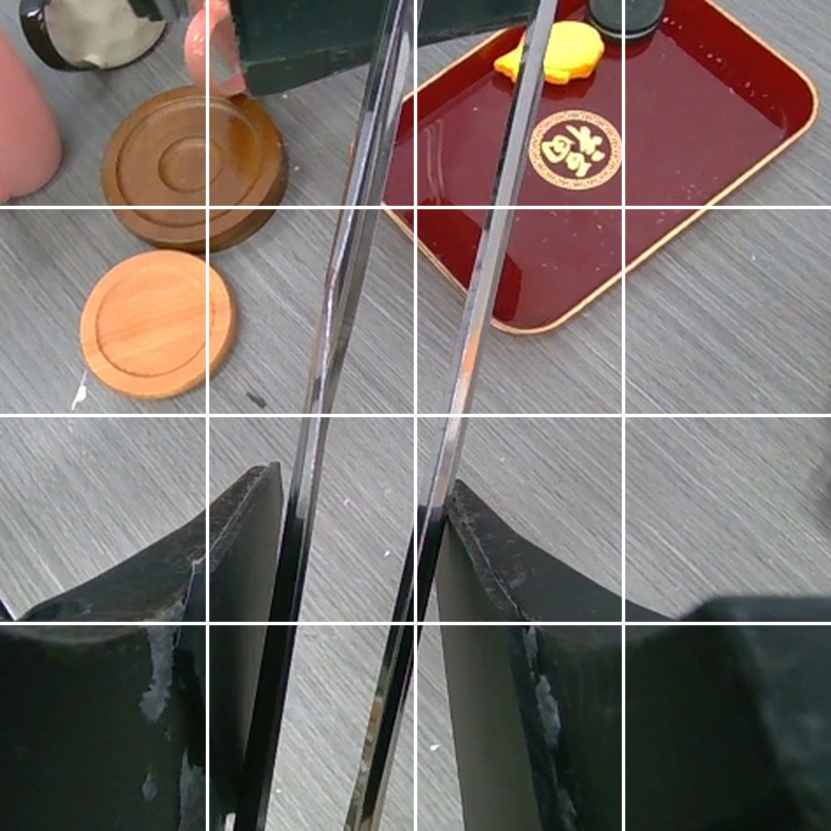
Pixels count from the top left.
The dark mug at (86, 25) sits forty-one centimetres from the gripper's fingertips.
